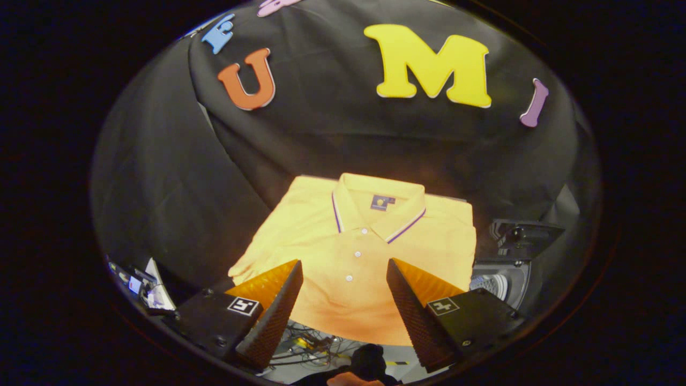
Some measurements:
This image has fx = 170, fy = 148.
Prompt: Point [358, 286] is how far from the camera, in cm? A rough figure will do. Number only.
Response: 19

Prompt: If you stretched a string from point [219, 221] straight to the folded yellow polo shirt near [356, 252], how long would it be, in cm? A rough figure will do. Number only.
Response: 104

Prompt: Give me the range from the camera to the folded yellow polo shirt near [356, 252]. Measure in cm. A rough figure will do. Number only.
Response: 22

Prompt: How far is point [401, 272] to point [303, 109], in cm? A rough figure will do. Number only.
Response: 76

Prompt: So how far is point [358, 286] from point [262, 79], in cm? A rough figure will do. Number only.
Response: 86

Prompt: Next: point [414, 249] or point [401, 272], which is closer to the camera?
Response: point [401, 272]

Prompt: How far is point [303, 109] from me, looking through this camera, in cm? A rough figure will do. Number only.
Response: 65

